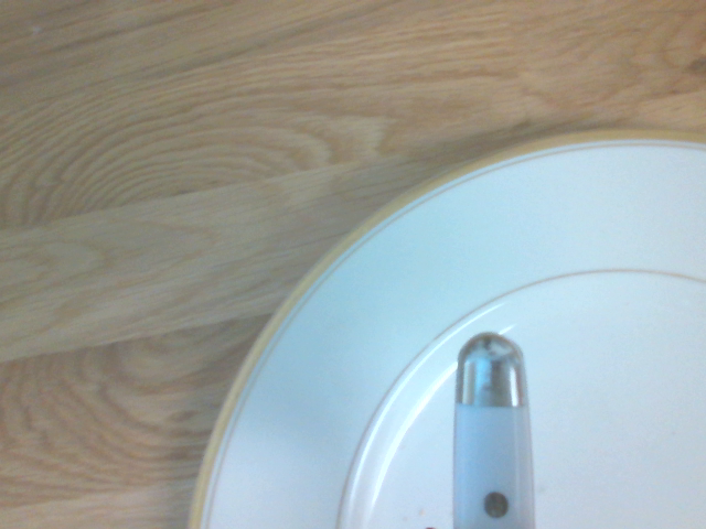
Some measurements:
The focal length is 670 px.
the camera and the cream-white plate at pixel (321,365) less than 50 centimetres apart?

yes

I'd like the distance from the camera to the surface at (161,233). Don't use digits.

twenty-six centimetres

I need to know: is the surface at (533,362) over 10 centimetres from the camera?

yes

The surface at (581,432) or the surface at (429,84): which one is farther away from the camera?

the surface at (429,84)

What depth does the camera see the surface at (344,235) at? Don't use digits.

twenty-five centimetres

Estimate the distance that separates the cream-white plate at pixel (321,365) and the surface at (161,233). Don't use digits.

nine centimetres

